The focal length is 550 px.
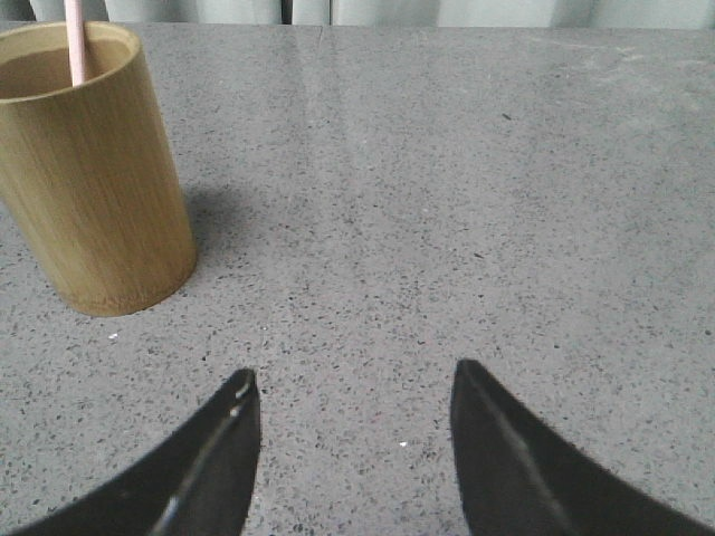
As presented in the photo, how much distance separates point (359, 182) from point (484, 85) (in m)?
0.187

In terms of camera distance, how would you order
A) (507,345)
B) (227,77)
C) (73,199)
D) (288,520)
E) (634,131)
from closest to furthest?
(288,520) < (73,199) < (507,345) < (634,131) < (227,77)

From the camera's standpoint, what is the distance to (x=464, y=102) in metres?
0.476

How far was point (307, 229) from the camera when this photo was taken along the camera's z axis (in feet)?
1.160

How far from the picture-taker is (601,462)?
240mm

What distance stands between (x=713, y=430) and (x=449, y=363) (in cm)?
12.0

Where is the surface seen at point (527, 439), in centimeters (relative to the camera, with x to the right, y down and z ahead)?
(2.6, 2.7, 8.2)

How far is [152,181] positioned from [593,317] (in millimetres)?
239

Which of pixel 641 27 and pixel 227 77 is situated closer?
pixel 227 77

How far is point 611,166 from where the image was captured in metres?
0.404

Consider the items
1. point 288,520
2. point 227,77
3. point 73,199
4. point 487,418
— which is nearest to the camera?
point 487,418

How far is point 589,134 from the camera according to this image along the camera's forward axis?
1.431 ft

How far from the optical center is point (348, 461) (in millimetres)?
241

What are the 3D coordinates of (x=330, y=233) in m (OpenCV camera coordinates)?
(-0.015, -0.013, 0.350)

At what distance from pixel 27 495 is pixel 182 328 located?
9.8cm

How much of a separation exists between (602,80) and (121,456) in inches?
19.10

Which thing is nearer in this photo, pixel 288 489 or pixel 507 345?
pixel 288 489

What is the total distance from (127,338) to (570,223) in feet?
0.900

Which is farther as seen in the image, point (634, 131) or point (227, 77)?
point (227, 77)

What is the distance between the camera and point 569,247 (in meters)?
0.341

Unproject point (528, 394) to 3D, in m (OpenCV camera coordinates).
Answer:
(0.084, 0.067, 0.265)

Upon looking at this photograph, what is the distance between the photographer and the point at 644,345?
0.938ft

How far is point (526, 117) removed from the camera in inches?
17.99
